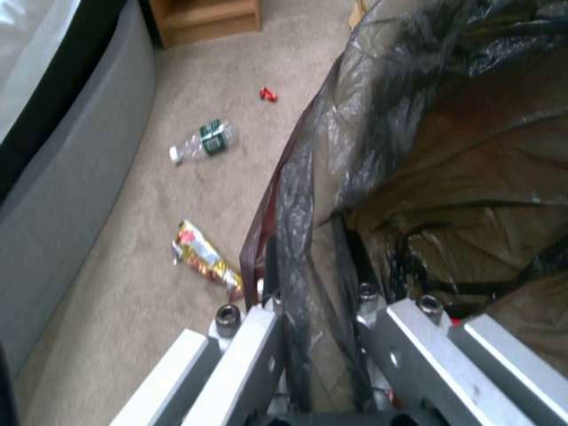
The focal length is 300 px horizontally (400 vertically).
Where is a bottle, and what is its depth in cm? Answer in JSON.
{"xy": [213, 138], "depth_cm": 82.6}
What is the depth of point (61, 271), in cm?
63.8
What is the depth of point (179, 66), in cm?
115.2
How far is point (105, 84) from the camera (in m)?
0.75
